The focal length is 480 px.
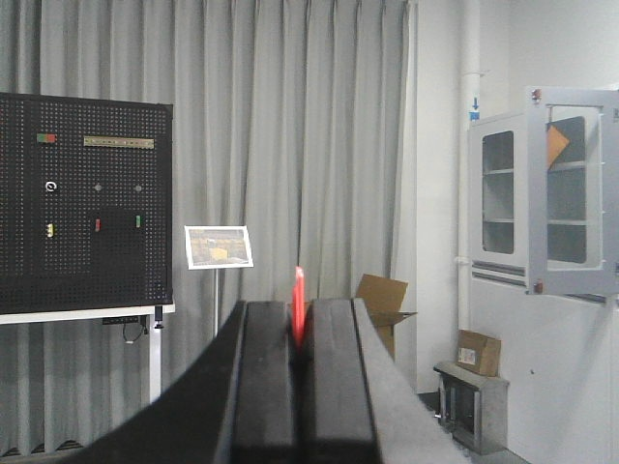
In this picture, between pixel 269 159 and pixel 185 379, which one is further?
pixel 269 159

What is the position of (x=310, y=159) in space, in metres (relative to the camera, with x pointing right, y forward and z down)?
(0.072, 2.787, -0.299)

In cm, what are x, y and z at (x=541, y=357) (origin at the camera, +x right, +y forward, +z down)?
(113.7, 226.2, 68.7)

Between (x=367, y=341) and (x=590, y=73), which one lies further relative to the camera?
(x=590, y=73)

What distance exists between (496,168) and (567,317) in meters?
0.82

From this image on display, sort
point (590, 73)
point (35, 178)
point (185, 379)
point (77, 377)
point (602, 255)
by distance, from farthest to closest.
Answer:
point (590, 73)
point (77, 377)
point (602, 255)
point (35, 178)
point (185, 379)

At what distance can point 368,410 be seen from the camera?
0.07 m

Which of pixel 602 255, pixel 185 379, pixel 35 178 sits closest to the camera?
pixel 185 379

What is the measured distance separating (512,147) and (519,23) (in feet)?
3.55

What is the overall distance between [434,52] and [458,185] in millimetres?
826

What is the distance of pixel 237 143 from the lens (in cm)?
261.9

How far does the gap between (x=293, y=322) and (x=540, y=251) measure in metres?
1.97

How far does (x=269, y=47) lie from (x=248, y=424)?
2780 mm

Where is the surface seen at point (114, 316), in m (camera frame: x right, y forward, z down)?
(-0.675, 1.763, 0.388)

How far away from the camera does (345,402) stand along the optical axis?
0.08m

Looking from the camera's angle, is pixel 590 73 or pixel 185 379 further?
pixel 590 73

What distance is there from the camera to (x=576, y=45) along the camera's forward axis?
2620 millimetres

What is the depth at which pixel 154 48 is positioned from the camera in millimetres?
2478

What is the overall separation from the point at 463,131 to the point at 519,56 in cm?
66.4

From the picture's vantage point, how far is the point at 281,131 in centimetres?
273.3

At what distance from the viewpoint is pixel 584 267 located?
193.2 cm

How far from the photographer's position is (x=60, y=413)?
231.4 centimetres

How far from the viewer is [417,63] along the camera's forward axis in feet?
9.59
